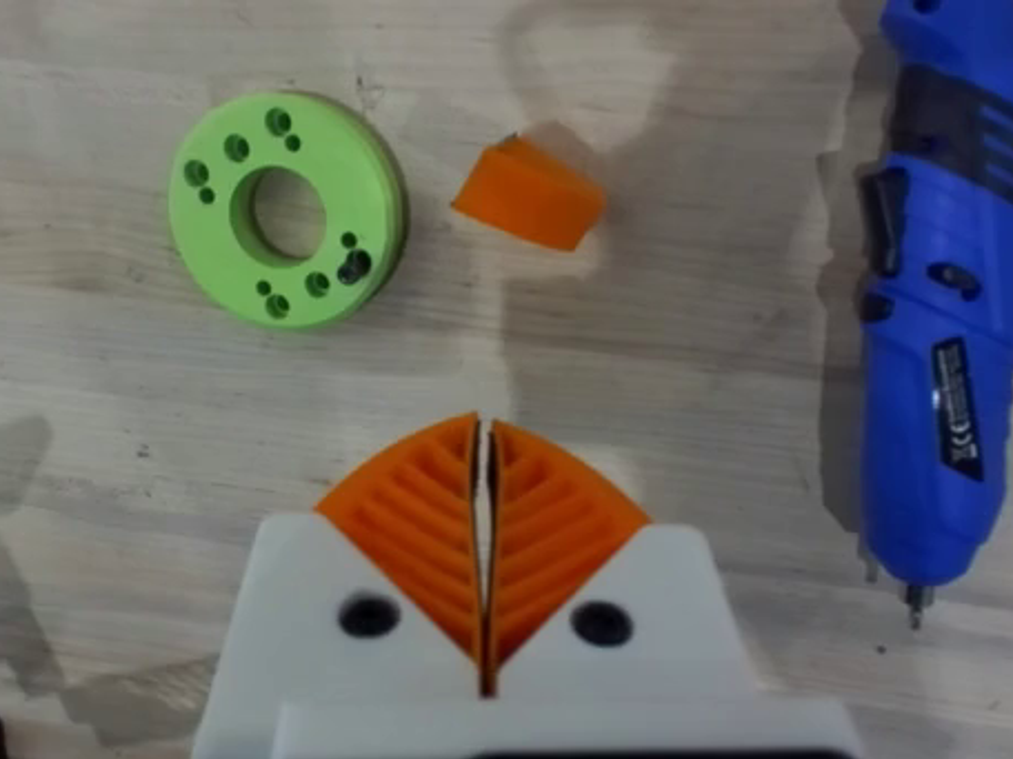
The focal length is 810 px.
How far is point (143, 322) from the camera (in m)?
0.347
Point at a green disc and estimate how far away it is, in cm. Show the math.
Pixel: (265, 132)
Edge pixels: (169, 210), (403, 210)
Size in the image = 403 − 169 = 234 px
Actual size ≈ 8.9 cm
Depth = focal length × actual size ÷ size in the image = 810 × 8.9 ÷ 234 = 30.8 cm
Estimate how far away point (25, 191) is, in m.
0.334
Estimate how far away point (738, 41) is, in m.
0.280
